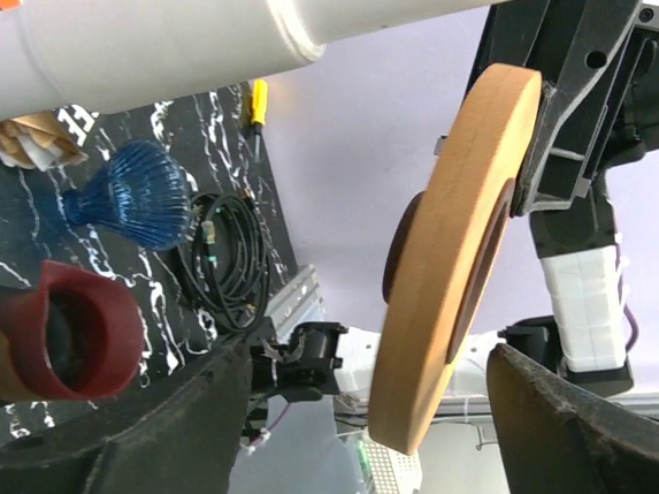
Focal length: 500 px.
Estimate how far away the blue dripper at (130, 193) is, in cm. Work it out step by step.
Physical size: about 8.2 cm
Opposite edges: (118, 233), (147, 141)
Size in the image = sqrt((147 - 118)^2 + (233 - 141)^2) = 96 px
Distance = focal length * physical size / size in the image = 500 * 8.2 / 96 = 42.7 cm
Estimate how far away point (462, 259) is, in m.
0.104
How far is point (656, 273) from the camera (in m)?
0.749
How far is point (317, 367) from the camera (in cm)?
56.9
